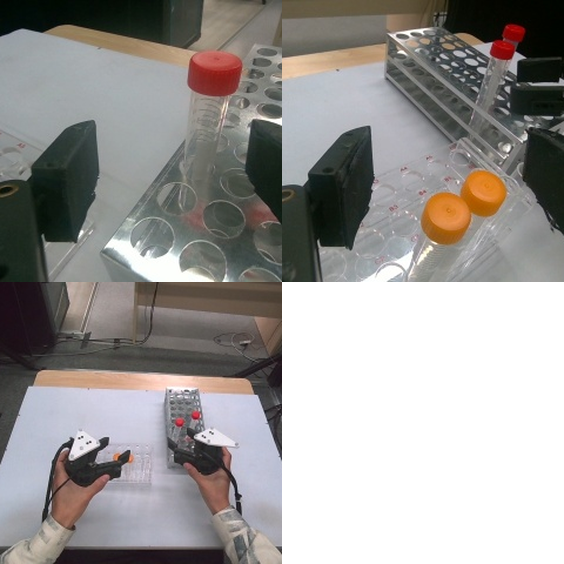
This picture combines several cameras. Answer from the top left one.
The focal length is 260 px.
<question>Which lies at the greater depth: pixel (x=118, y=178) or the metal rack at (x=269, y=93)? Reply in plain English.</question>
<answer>Between pixel (x=118, y=178) and the metal rack at (x=269, y=93), the greater distance from the camera belongs to pixel (x=118, y=178).</answer>
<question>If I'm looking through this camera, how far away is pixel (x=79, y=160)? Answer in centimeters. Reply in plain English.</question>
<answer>From where the picture was taken, pixel (x=79, y=160) is about 8.3 cm away.</answer>
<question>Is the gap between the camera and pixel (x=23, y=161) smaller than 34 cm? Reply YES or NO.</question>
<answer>YES</answer>
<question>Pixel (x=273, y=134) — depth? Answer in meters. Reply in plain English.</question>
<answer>Pixel (x=273, y=134) lies at roughly 0.084 m from the camera.</answer>
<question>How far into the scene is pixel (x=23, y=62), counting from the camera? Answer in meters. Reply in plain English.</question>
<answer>The z-distance from the camera to pixel (x=23, y=62) is 0.409 m.</answer>
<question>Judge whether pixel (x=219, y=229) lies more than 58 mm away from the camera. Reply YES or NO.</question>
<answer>YES</answer>
